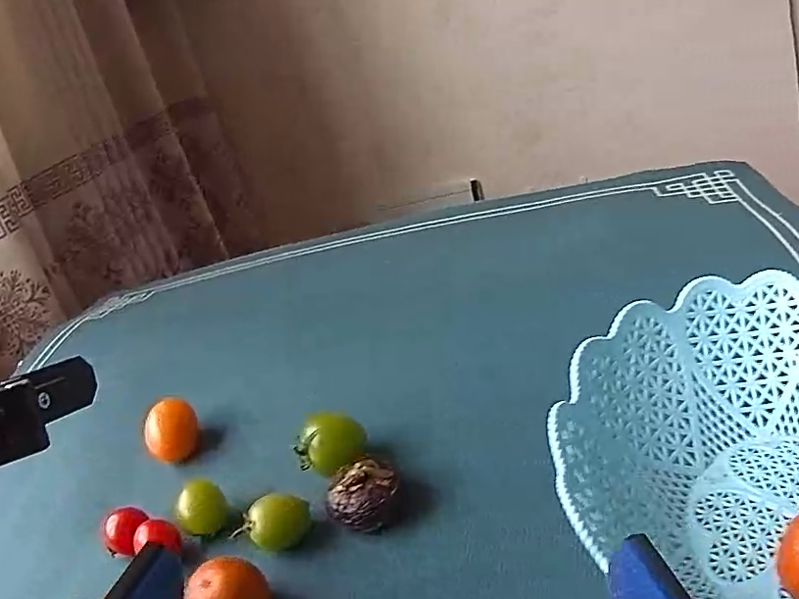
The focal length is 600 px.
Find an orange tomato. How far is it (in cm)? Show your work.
Position in the image: (169, 425)
Edge pixels: (171, 398), (171, 462)
Size in pixels = 462 - 398 = 64 px
Real size ~ 4.1 cm
Distance from the camera = focal length * real size / size in pixels = 600 * 4.1 / 64 = 38.4 cm
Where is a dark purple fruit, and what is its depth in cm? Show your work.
Position in the image: (365, 492)
Edge pixels: (326, 494), (400, 494)
Size in pixels = 400 - 326 = 74 px
Real size ~ 3.5 cm
Distance from the camera = focal length * real size / size in pixels = 600 * 3.5 / 74 = 28.4 cm
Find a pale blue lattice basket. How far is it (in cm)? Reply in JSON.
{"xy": [735, 408], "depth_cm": 25.2}
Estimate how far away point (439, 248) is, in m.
0.53
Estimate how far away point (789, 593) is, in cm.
17.1
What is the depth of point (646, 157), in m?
1.36
